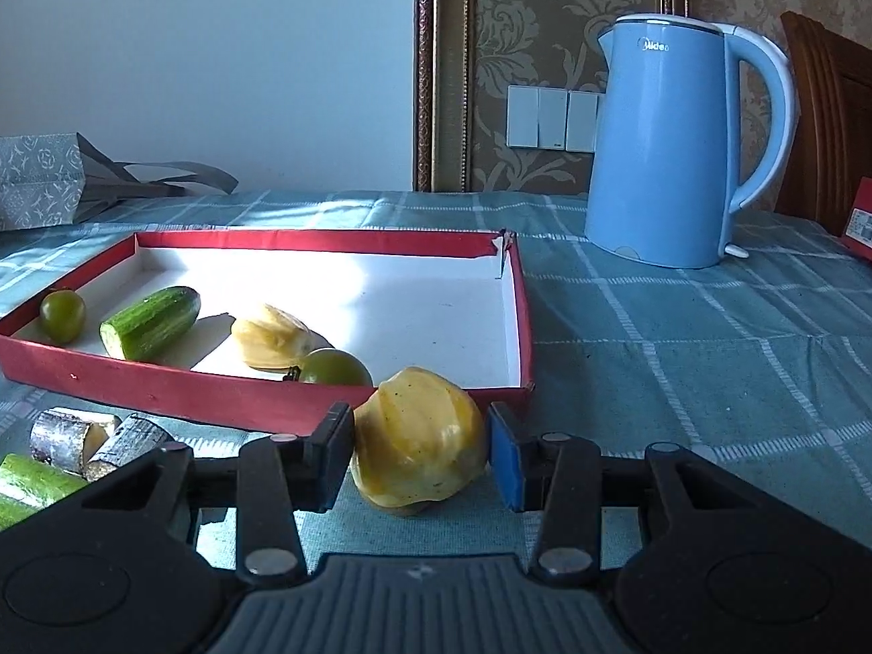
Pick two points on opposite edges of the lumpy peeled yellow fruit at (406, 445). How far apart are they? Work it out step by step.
Physical span ≈ 3.8 cm
Endpoints: (354, 479), (475, 402)
Span in pixels = √((475 - 354)² + (479 - 402)²) = 143 px
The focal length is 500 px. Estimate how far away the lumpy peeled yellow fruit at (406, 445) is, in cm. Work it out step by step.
Depth = focal length × physical span / span in pixels = 500 × 3.8 / 143 = 13.3 cm
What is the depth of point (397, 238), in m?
0.374
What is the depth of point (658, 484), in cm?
7.3
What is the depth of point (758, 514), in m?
0.057
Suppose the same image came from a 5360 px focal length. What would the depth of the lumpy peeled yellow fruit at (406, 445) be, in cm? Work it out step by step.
Depth = focal length × physical span / span in pixels = 5360 × 3.8 / 143 = 142.4 cm
